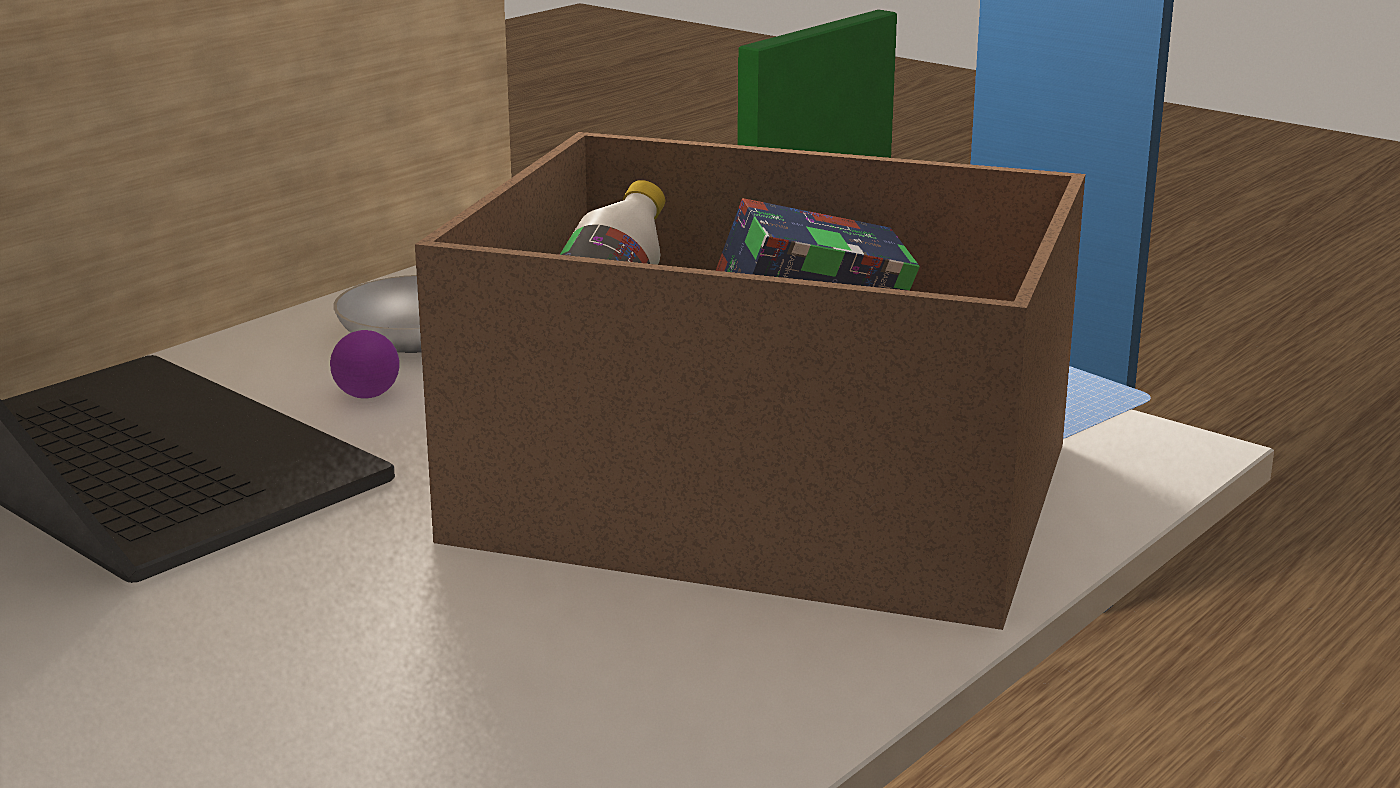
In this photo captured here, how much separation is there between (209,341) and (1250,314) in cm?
313.6

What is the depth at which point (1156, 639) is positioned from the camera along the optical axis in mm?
2923

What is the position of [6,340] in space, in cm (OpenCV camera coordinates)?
(-56.8, -4.4, 151.6)

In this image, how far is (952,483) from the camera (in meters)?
1.16

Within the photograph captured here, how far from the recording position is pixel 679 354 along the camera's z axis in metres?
1.18

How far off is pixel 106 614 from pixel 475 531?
0.815 ft

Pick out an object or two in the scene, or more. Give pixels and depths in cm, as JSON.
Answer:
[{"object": "laptop", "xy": [165, 466], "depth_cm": 138.5}]

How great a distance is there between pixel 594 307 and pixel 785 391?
135 mm

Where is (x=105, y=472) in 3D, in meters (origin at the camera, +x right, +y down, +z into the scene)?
(-0.442, 0.058, 1.375)

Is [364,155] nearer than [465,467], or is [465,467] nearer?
[465,467]

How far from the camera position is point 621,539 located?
124.9 centimetres

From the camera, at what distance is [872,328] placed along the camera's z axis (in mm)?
1137

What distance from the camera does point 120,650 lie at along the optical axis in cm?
116.4

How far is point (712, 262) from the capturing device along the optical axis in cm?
147.3

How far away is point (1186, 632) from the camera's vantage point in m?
2.94

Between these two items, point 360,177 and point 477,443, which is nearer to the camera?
point 477,443

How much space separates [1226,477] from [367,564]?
2.105ft

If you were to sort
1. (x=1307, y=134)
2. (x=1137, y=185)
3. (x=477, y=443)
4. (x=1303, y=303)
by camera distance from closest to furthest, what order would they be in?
(x=477, y=443), (x=1137, y=185), (x=1303, y=303), (x=1307, y=134)
